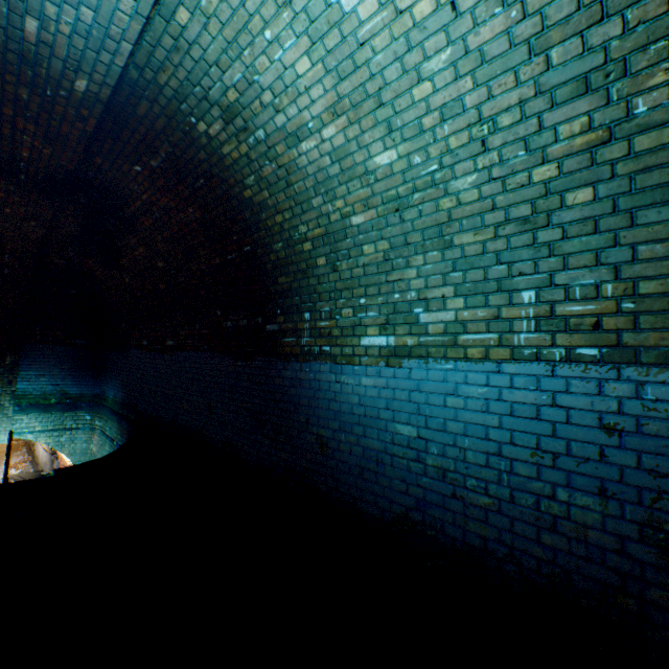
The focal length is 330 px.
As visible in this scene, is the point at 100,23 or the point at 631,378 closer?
the point at 631,378

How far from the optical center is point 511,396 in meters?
2.22

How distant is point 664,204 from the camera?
1718 mm

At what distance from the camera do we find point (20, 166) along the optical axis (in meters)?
4.58

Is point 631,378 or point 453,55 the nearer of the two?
point 631,378

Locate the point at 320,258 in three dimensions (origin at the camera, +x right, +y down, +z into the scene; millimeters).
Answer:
(-147, -787, 3475)

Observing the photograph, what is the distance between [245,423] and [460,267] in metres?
3.37

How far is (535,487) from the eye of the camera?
2094 mm

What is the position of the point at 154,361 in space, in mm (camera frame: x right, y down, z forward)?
(-3835, 567, 7113)

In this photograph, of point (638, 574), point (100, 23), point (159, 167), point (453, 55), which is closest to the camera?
point (638, 574)

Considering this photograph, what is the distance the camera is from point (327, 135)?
9.21 feet

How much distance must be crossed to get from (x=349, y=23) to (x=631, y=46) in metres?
1.59

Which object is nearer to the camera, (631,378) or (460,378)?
(631,378)

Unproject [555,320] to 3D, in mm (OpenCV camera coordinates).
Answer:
(1368, -87, 2070)

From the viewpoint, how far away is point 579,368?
1979mm

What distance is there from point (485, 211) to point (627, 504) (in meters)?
1.91

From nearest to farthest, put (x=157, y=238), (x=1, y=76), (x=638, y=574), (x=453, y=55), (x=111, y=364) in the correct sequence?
(x=638, y=574) < (x=453, y=55) < (x=1, y=76) < (x=157, y=238) < (x=111, y=364)

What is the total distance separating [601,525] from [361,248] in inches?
100

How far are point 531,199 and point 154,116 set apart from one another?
3699mm

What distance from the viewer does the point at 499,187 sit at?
7.27 ft

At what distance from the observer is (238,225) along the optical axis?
417 centimetres

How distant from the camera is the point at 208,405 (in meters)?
5.24

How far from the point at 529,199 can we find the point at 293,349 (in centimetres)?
265
